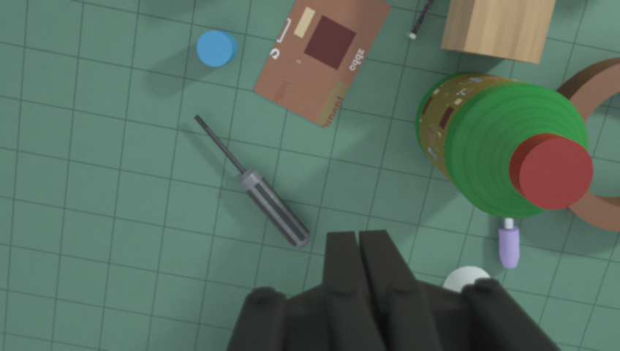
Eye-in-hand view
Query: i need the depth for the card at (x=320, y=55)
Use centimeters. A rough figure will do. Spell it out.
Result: Thirty-five centimetres.
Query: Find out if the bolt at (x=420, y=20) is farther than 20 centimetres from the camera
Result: Yes.
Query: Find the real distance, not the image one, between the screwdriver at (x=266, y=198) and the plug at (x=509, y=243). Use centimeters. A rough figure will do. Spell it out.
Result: Sixteen centimetres.
